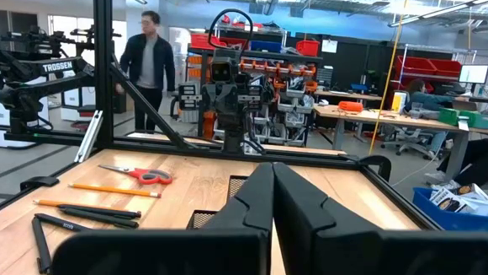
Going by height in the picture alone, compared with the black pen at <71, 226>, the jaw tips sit higher.
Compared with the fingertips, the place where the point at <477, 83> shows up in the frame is higher.
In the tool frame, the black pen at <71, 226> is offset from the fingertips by 267 mm to the left, 224 mm down and 227 mm forward.
